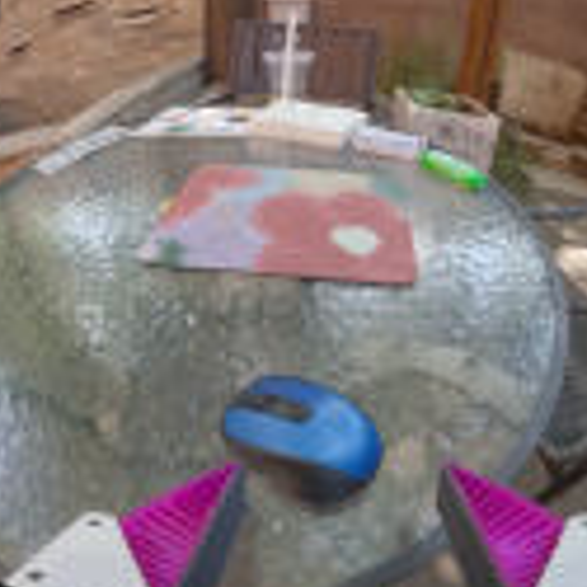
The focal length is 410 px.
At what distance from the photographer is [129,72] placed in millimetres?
2974

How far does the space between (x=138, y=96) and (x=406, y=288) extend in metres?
2.21

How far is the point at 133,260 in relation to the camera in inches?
14.28

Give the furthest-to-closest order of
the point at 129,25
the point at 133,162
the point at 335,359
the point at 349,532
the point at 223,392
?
the point at 129,25 → the point at 133,162 → the point at 335,359 → the point at 223,392 → the point at 349,532

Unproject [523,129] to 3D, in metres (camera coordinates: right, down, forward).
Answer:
(1.897, -1.438, 2.886)

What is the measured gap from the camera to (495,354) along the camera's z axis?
282 mm

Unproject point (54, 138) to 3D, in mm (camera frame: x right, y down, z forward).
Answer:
(-1104, -710, 1528)

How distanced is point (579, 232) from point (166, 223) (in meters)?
2.24

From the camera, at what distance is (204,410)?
9.68 inches

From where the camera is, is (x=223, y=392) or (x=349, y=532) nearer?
(x=349, y=532)

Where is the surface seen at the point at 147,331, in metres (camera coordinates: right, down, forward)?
(-0.110, 0.027, 0.296)

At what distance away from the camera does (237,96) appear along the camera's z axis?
1.27 m

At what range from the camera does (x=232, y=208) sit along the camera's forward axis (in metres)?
0.43

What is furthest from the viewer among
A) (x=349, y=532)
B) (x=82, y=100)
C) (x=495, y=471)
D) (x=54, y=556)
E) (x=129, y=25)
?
(x=82, y=100)

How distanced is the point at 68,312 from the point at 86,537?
0.874ft

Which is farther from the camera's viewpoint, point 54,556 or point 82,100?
point 82,100

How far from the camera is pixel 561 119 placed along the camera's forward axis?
2.83m

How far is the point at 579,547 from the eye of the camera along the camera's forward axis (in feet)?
0.23

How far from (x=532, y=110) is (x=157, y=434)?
3.77 meters

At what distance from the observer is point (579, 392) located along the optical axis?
64.8 cm

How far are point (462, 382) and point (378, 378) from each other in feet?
0.20

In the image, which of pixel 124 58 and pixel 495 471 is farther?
pixel 124 58

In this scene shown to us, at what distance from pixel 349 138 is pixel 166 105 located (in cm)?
222.9
